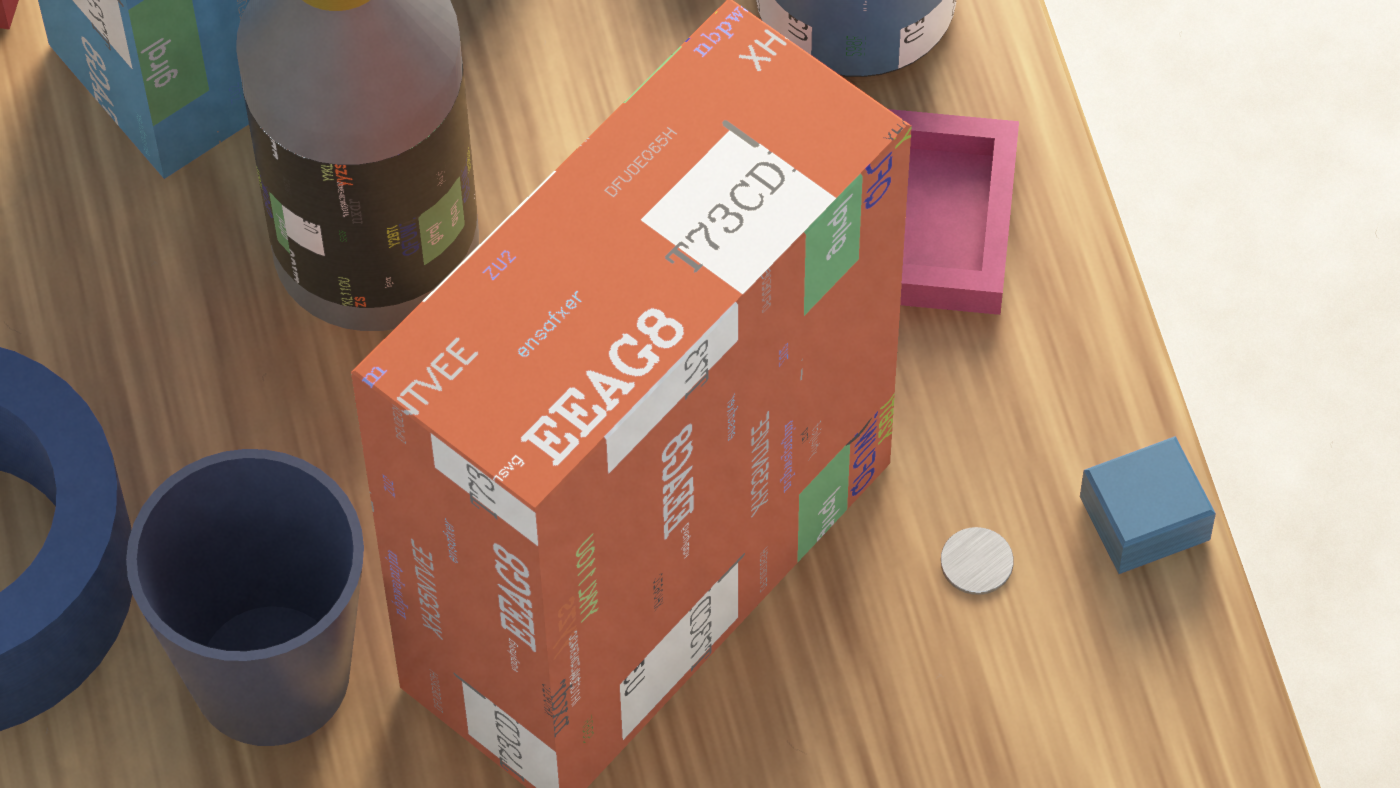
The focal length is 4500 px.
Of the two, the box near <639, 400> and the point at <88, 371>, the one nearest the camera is the box near <639, 400>.
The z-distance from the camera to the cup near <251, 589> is one hundred thirty-six centimetres.
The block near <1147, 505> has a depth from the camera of one hundred thirty-seven centimetres.
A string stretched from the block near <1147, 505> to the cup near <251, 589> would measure twenty-seven centimetres.
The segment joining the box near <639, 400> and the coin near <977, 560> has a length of twenty-three centimetres.
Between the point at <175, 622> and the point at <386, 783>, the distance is eight centimetres.
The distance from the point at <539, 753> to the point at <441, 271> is eighteen centimetres.
